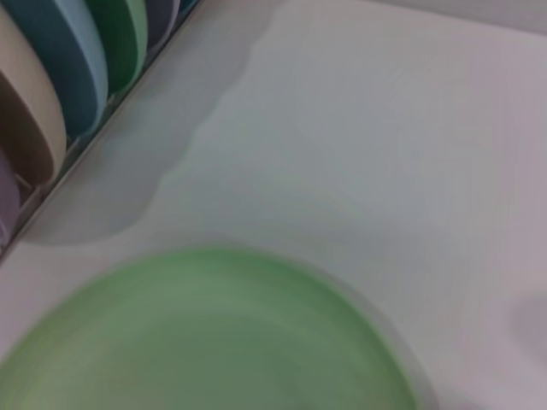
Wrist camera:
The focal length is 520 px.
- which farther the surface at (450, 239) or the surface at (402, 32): the surface at (402, 32)
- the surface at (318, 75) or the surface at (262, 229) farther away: the surface at (318, 75)
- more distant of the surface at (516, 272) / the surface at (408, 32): the surface at (408, 32)
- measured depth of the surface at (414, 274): 25 cm
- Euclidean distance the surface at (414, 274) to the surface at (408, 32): 16 cm
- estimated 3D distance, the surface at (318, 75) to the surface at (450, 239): 13 cm
